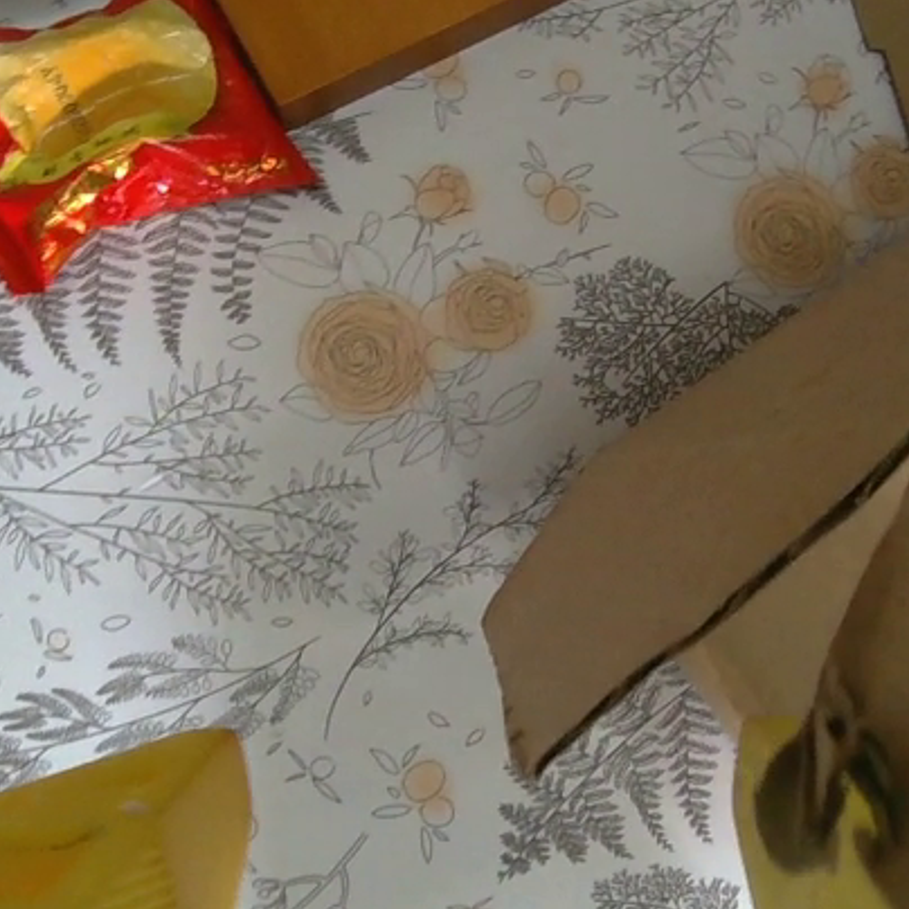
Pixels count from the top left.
Relative to the point where the closed fingertips meet, find the position of the red snack packet along the camera axes x right, y down, z forward. Give the answer in millimeters.

-121, -113, 148

camera frame (x right, y down, z forward): where is the red foil wrapper relative to the fingertip point, in millimeters?

-125, -96, 148

